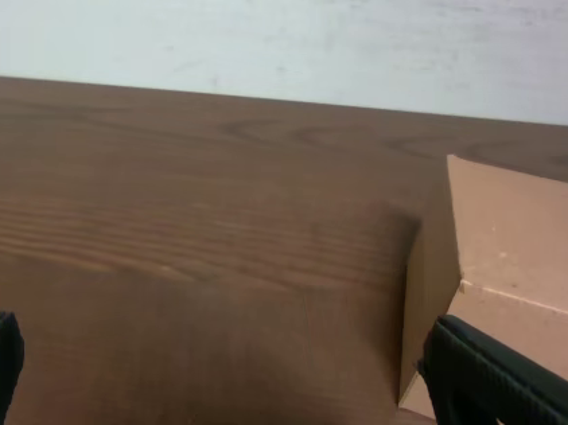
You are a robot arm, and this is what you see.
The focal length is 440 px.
How far is the box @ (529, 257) displaced sideways from the gripper fingers? 0.149 m right
Camera-to-box range? About 0.207 m
